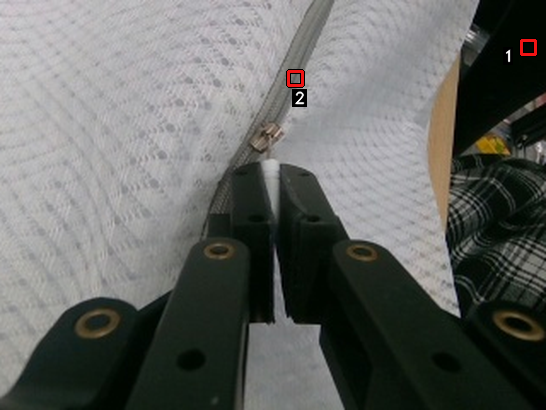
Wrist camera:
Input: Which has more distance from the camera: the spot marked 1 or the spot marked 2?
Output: the spot marked 1
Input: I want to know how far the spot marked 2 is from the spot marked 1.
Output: 349 millimetres
